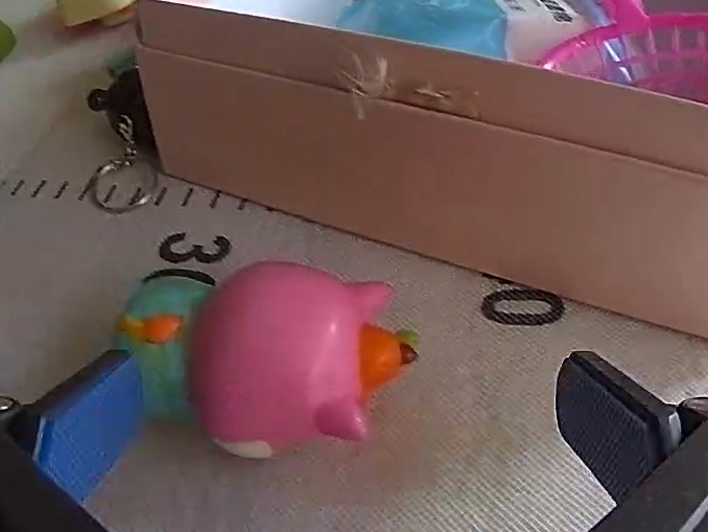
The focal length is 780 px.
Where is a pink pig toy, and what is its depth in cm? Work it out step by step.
Pixel: (292, 359)
Edges: (187, 373), (402, 334)
Apparent span = √((402 − 187)² + (373 − 334)²) = 219 px
Actual span ≈ 5.0 cm
Distance = focal length × actual span / apparent span = 780 × 5.0 / 219 = 17.8 cm
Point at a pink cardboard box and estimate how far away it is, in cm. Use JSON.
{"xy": [640, 203], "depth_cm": 18.1}
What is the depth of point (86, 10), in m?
0.36
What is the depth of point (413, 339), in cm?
20.4
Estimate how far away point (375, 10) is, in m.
0.27
